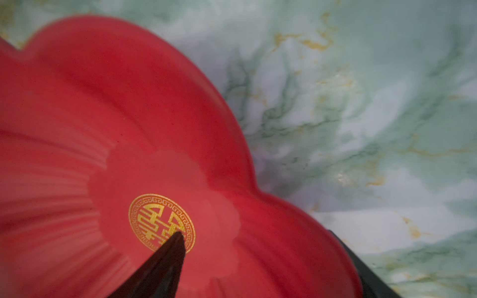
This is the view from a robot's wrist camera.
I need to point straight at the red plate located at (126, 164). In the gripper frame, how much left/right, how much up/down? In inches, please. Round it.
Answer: Shift 3in to the left and 1in up.
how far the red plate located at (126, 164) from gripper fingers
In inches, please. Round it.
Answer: I estimate 4in.
